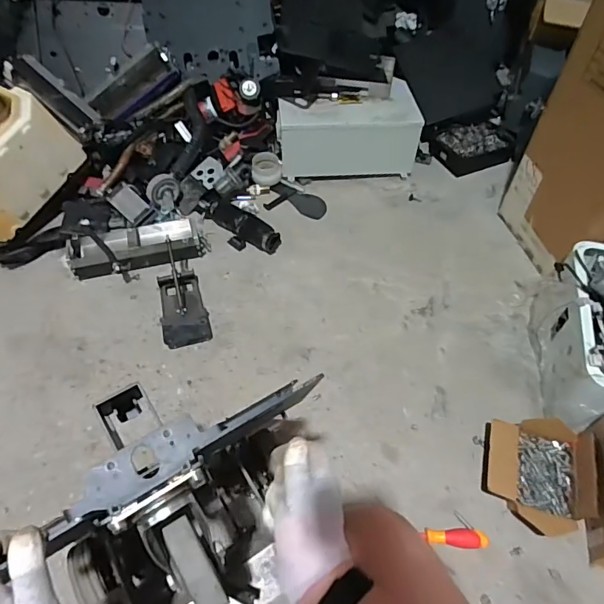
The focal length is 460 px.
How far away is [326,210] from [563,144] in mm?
633

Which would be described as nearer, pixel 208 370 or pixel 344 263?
pixel 208 370

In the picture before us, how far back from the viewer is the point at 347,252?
1.307m

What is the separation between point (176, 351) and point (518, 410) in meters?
0.798

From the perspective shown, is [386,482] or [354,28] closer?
[386,482]

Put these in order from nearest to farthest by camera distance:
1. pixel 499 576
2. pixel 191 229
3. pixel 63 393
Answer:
1. pixel 499 576
2. pixel 63 393
3. pixel 191 229

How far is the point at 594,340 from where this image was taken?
88.2 cm

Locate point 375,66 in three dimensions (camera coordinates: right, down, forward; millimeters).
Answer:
(245, -788, 1526)

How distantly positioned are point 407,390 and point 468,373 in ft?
0.517

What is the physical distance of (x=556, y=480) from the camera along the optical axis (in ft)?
2.926

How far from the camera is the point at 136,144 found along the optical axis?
143.0 cm

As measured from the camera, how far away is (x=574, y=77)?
3.231ft

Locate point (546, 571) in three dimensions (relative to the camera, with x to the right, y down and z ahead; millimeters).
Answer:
(442, 487, 825)

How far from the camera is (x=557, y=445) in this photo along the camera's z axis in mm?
924

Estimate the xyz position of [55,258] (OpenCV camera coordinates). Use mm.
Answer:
(-697, -122, 1291)

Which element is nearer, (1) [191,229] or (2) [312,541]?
(2) [312,541]

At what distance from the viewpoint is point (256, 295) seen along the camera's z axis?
1215 mm

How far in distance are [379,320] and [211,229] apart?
56.5cm

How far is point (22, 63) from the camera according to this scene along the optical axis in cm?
144.4

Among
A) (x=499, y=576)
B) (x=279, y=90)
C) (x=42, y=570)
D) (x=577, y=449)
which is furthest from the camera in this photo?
(x=279, y=90)

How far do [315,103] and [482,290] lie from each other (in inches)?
28.90

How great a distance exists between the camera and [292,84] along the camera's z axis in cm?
140.2

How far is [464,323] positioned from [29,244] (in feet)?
3.982
